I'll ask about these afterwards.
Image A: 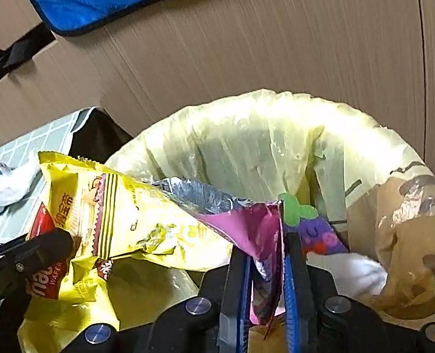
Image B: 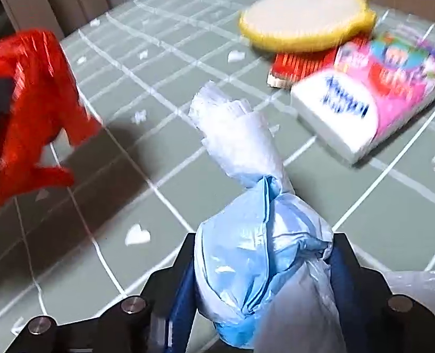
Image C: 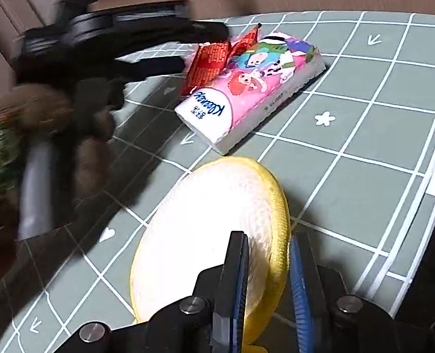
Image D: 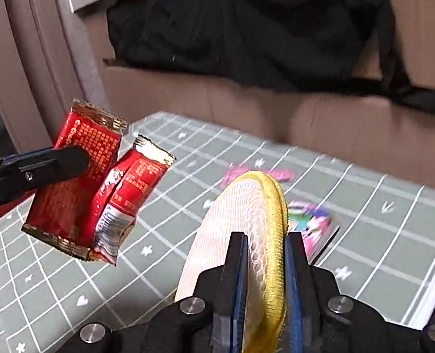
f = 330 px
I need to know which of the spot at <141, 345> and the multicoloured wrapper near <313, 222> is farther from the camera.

The multicoloured wrapper near <313, 222>

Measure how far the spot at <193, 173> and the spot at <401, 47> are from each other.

32.5 cm

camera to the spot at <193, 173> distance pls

47.8 cm

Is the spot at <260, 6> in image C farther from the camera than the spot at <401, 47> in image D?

Yep

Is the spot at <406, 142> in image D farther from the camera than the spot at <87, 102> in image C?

Yep

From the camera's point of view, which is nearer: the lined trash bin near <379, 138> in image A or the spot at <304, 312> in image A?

The spot at <304, 312> in image A

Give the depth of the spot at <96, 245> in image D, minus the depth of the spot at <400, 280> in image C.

7.1 cm

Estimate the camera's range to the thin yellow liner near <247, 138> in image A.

22.8 cm

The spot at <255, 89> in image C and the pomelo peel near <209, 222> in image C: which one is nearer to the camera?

The pomelo peel near <209, 222> in image C

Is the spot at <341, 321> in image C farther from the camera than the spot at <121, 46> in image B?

Nope

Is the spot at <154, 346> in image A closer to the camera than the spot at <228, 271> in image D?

Yep

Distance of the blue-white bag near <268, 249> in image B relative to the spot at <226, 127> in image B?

4.2 cm

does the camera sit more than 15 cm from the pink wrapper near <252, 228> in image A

Nope

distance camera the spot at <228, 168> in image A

24.9 cm

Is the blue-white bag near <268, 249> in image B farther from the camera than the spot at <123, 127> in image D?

Nope

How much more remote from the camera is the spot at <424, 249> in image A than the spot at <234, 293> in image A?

2.0 cm

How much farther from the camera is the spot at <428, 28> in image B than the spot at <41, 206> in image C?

3.3 cm

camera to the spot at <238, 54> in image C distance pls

26.3 cm

